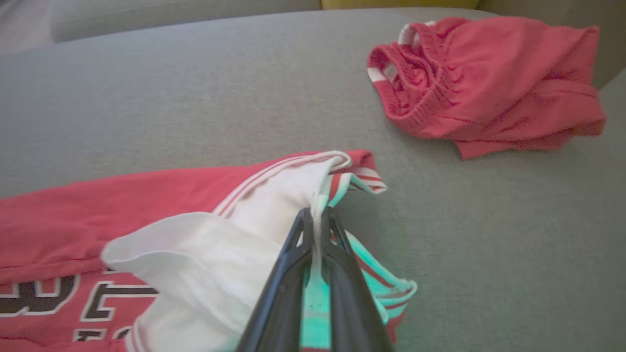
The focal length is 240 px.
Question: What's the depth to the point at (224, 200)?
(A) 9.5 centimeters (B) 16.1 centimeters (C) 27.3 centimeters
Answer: B

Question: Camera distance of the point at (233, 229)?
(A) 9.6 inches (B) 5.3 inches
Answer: B

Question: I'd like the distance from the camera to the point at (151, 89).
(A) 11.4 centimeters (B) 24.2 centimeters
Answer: B

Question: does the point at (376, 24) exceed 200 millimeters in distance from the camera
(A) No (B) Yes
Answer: B

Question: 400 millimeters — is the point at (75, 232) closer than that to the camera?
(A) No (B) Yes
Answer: B

